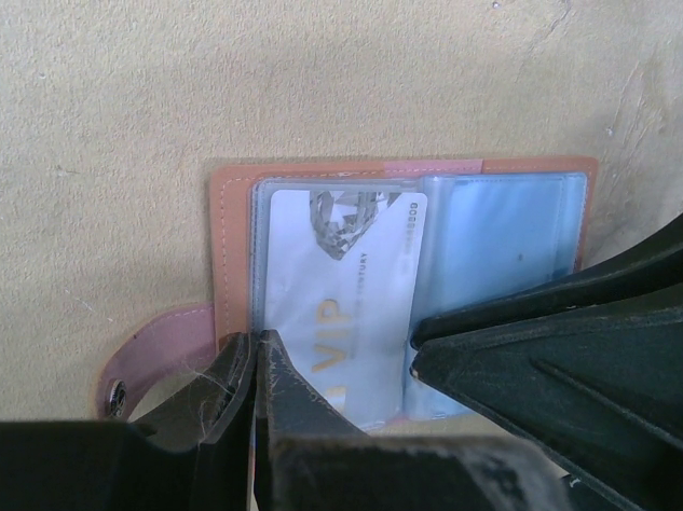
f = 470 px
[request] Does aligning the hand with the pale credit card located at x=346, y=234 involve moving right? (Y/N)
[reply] Y
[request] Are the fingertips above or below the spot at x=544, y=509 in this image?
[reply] above
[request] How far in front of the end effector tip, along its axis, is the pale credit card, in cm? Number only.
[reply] 2.7
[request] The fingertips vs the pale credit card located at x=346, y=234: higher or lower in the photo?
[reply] lower
